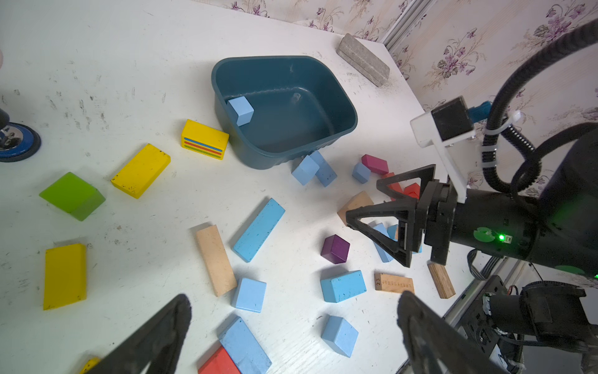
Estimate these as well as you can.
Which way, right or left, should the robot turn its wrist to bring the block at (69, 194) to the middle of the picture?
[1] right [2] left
2
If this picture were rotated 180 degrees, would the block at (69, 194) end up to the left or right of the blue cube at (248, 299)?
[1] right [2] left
1
